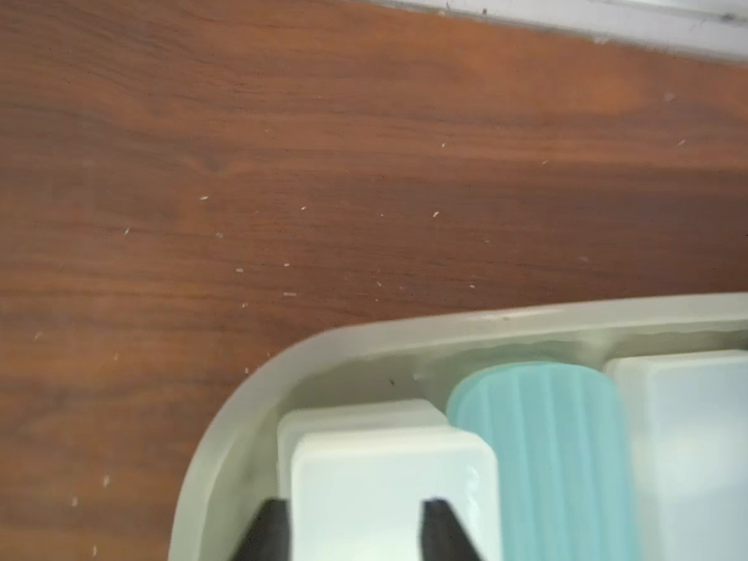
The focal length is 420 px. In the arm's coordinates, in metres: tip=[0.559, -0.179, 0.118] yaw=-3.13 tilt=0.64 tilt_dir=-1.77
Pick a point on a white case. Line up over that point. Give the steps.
White case: at (403, 467)
Where the gripper would land: (333, 441)
Gap right in the image ~ 0.024 m
Gap up in the image ~ -0.009 m
Image right, in the arm's axes = (cos(yaw), sin(yaw)) = (cos(-3.13), sin(-3.13)) = (-1.000, -0.012)
Image up, in the arm's axes = (-sin(yaw), cos(yaw)) = (0.012, -1.000)
Move = gap right * image right + gap up * image up = 0.024 * (-1.000, -0.012) + (-0.009) * (0.012, -1.000) = (-0.024, 0.009) m
New position = tip + move = (0.559, -0.179) + (-0.024, 0.009) = (0.535, -0.170) m
Length of the move = sqrt((-0.024)**2 + 0.009**2) = 0.026 m
Lined up before the move (within 0.02 m)? 0.026 >= 0.02, so no
